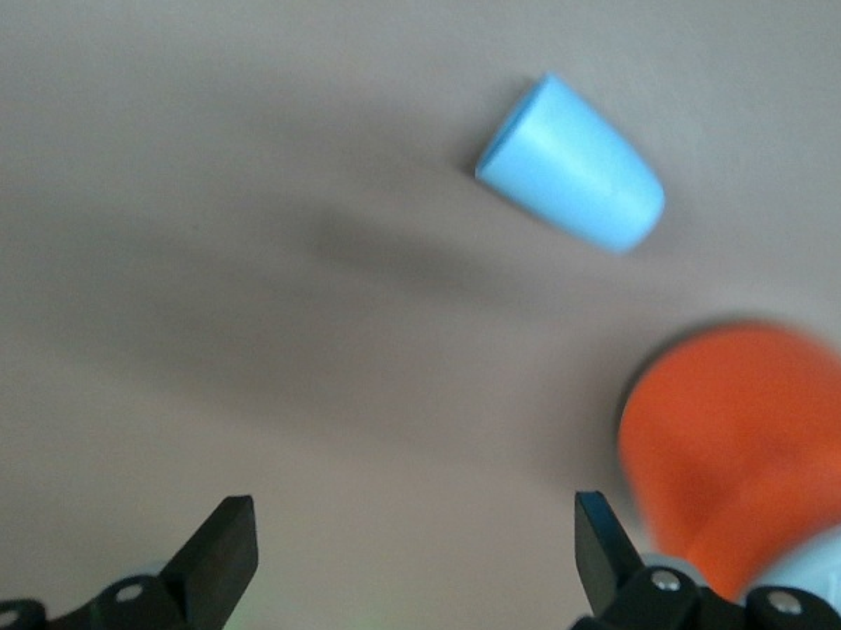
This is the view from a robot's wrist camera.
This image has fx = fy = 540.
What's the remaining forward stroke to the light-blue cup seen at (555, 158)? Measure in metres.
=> Around 0.16 m forward.
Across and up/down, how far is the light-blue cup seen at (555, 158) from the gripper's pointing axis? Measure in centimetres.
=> Shift 7 cm right and 13 cm up.
